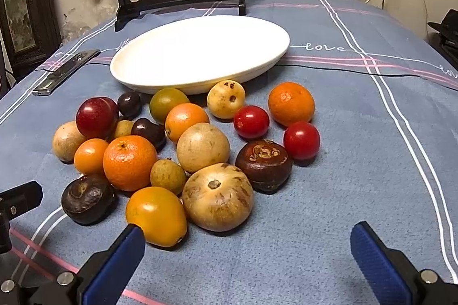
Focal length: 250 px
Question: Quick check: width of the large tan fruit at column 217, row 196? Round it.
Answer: 4 centimeters

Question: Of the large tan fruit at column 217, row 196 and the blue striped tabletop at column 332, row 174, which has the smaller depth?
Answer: the large tan fruit

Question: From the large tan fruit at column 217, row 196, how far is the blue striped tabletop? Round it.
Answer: 10 centimeters

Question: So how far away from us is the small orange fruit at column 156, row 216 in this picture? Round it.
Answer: 14 centimeters

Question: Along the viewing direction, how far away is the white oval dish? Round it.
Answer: 35 centimeters

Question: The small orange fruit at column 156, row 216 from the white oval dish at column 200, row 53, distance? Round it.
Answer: 29 centimeters

